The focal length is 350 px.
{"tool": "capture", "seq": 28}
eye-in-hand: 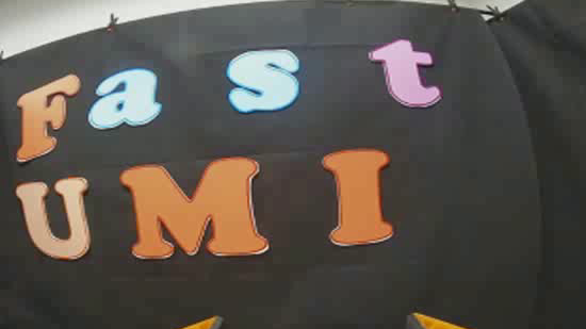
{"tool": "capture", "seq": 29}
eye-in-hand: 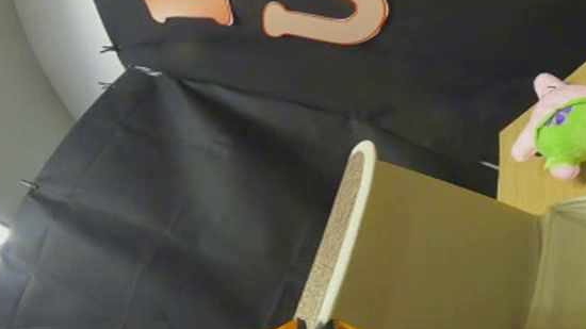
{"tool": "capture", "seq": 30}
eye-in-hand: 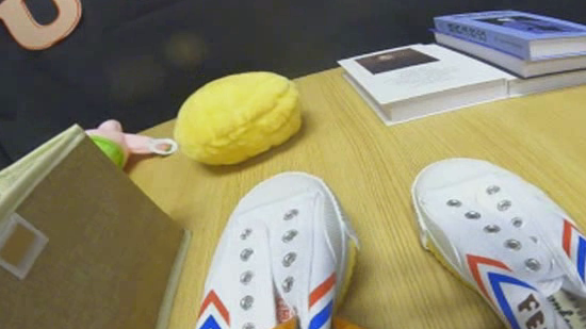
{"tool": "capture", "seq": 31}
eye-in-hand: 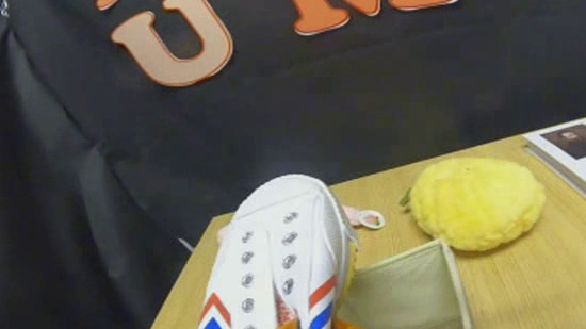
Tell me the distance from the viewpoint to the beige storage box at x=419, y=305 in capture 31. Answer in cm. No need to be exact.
~25 centimetres

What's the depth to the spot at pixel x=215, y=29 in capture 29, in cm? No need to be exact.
~91 centimetres

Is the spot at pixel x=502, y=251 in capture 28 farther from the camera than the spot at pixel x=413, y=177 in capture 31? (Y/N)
Y

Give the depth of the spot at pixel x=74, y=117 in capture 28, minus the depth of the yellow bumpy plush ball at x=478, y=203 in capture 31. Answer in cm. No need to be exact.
53 centimetres

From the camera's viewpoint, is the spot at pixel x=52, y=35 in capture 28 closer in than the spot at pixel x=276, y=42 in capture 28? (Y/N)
N

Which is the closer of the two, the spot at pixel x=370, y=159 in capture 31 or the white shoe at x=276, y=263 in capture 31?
the white shoe at x=276, y=263 in capture 31

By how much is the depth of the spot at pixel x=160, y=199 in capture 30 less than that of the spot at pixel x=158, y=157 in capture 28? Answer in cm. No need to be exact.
46 centimetres

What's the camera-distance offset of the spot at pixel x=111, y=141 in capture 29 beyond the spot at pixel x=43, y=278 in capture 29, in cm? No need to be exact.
~24 centimetres

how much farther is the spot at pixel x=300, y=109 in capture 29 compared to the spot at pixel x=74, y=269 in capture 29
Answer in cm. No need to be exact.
~27 centimetres

